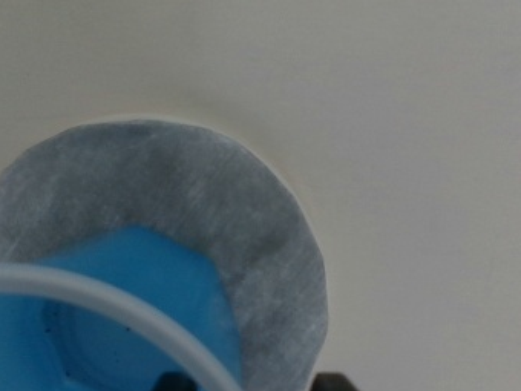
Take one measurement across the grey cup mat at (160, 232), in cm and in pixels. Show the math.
Actual span ≈ 8.8 cm
Endpoints: (19, 156), (328, 324)
Span in the image = √((328 − 19)² + (324 − 156)²) = 352 px
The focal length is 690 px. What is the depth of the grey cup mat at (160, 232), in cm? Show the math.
Distance from the camera = focal length × actual span / span in the image = 690 × 8.8 / 352 = 17.3 cm
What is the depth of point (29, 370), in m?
0.162
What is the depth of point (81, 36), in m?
0.168
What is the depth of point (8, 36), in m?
0.169
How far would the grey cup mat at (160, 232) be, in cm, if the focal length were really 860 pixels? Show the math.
Distance from the camera = focal length × actual span / span in the image = 860 × 8.8 / 352 = 21.5 cm
